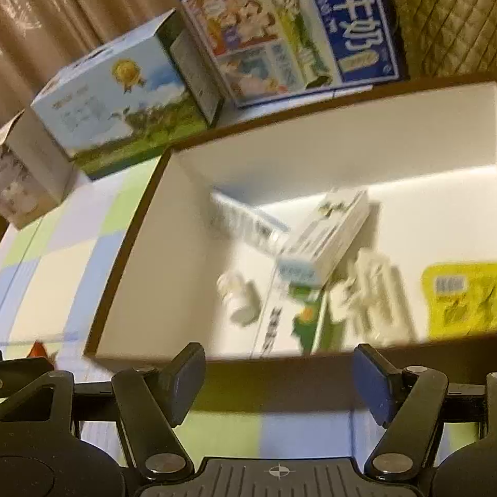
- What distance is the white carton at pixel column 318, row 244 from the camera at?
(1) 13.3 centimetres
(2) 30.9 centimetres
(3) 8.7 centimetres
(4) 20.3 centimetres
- 2
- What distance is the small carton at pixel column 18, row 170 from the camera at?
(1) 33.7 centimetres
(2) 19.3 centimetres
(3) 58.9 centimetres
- 3
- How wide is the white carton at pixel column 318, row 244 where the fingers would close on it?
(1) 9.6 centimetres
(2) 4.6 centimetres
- 2
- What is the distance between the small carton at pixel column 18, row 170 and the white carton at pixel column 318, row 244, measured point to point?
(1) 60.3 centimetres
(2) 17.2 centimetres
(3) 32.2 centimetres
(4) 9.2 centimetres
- 1
